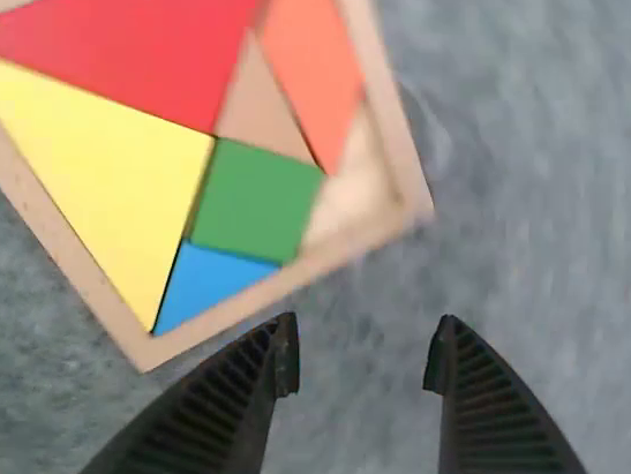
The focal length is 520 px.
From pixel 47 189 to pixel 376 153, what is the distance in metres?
0.106

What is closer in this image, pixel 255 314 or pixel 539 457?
pixel 539 457

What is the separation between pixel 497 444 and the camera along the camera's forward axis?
0.086m

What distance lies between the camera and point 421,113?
0.625 ft

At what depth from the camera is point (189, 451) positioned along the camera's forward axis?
0.283ft

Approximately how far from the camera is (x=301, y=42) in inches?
6.33

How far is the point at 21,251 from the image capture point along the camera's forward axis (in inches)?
6.53

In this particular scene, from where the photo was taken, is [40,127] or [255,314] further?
[255,314]

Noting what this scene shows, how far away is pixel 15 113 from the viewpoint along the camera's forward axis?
14.6cm

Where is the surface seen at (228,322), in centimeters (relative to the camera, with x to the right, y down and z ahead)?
(-3.0, 3.0, 18.4)

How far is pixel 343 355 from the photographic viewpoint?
0.212 metres

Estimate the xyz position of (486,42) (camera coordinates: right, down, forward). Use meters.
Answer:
(0.062, -0.071, 0.189)

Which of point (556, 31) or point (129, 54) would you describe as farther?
point (556, 31)

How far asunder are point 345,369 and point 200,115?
0.117 meters

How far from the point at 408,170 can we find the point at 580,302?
123 mm

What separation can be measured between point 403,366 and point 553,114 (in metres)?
0.122

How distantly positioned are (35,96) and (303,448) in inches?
6.42

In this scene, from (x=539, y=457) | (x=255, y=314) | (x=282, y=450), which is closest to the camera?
(x=539, y=457)

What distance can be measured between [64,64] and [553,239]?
19.8 centimetres

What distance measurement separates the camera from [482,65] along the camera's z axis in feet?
0.629

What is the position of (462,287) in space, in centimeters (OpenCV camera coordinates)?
(6.3, 2.2, 22.0)

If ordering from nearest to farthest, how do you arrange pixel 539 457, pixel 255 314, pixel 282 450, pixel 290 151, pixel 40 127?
1. pixel 539 457
2. pixel 40 127
3. pixel 290 151
4. pixel 255 314
5. pixel 282 450

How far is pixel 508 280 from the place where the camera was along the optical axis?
0.226 metres
